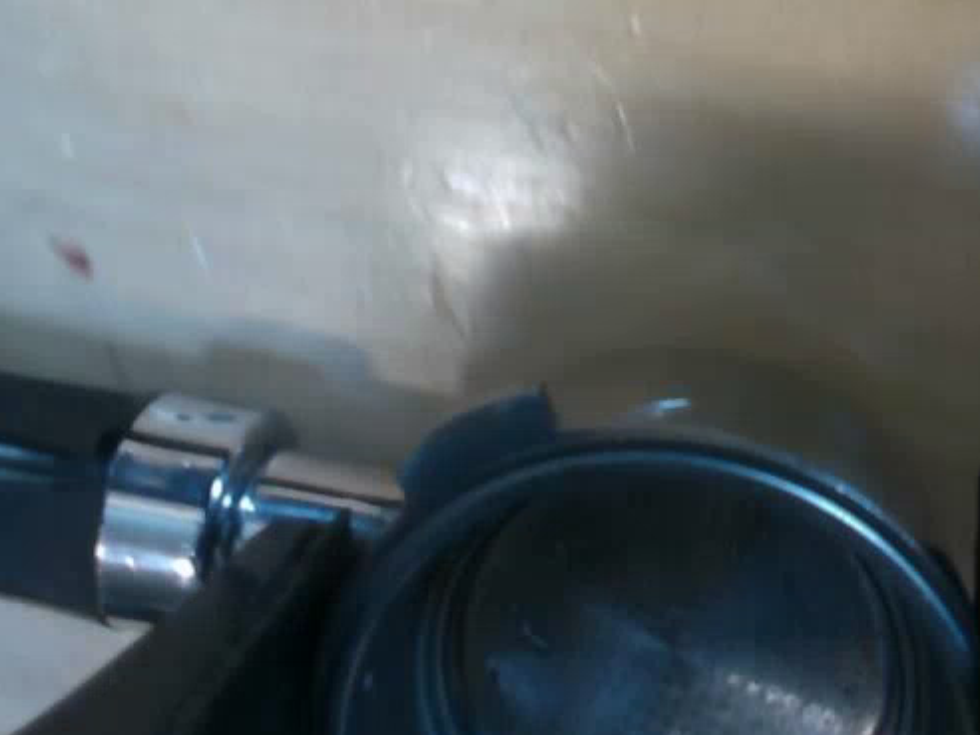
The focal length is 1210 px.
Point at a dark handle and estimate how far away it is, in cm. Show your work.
Position in the image: (54, 433)
Edges: (23, 596), (66, 386)
Span in the image = sqrt((66 - 23)^2 + (596 - 386)^2) = 214 px
Real span: about 2.3 cm
Depth = focal length * real span / span in the image = 1210 * 2.3 / 214 = 13.0 cm
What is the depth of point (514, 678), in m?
0.118
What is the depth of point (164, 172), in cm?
14.1
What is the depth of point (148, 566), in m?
0.126
